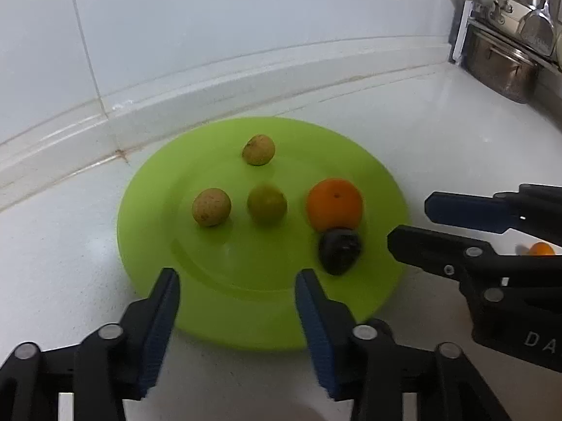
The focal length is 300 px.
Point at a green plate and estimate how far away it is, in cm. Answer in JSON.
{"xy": [382, 180], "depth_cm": 22.7}
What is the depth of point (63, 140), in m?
0.25
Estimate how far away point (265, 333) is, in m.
0.15
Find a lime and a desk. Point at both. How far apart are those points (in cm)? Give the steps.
Lime: pixel (266, 203), depth ≈ 20.8 cm
Desk: pixel (56, 259), depth ≈ 20.7 cm
Gap in the image plane ≈ 17.3 cm
Depth gap = 20.8 - 20.7 = 0.1 cm
Distance = √(gap in the image plane² + depth gap²) = √(17.3² + 0.1²) = 17.3 cm
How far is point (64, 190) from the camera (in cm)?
26.2
